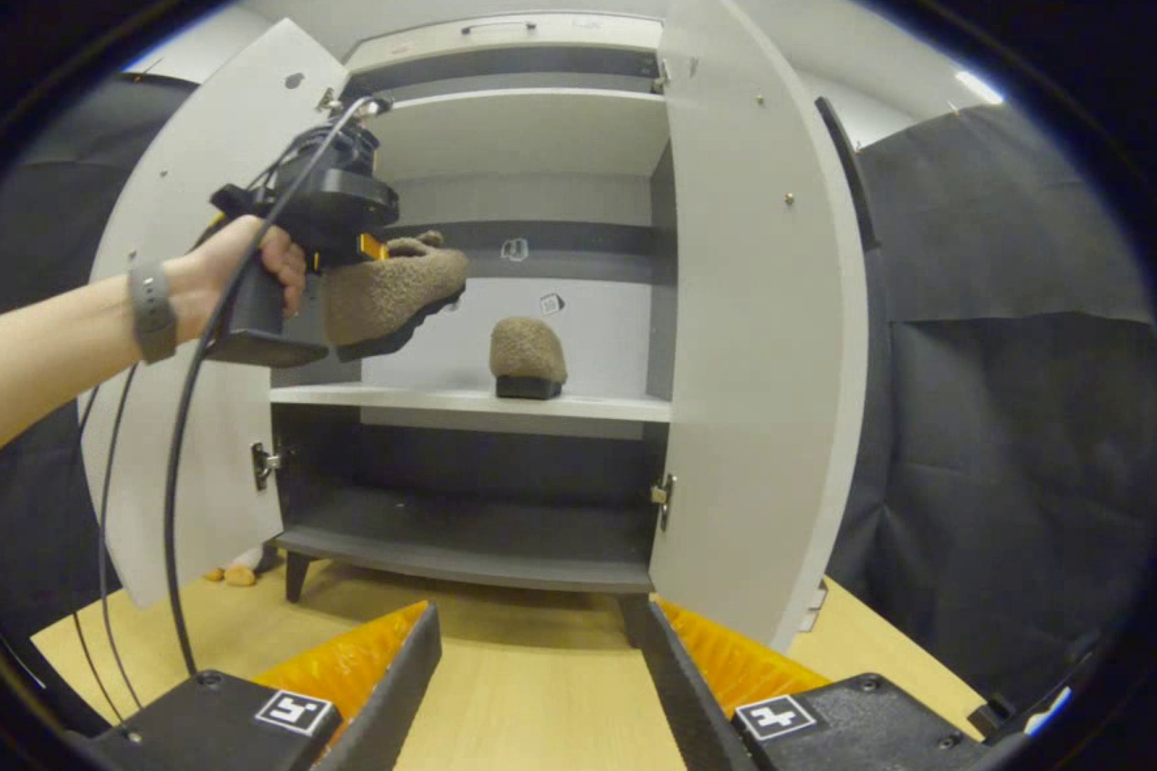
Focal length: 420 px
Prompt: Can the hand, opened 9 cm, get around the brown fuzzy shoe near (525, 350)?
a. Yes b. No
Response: a

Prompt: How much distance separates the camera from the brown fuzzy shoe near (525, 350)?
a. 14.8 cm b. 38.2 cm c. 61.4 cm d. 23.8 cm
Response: b

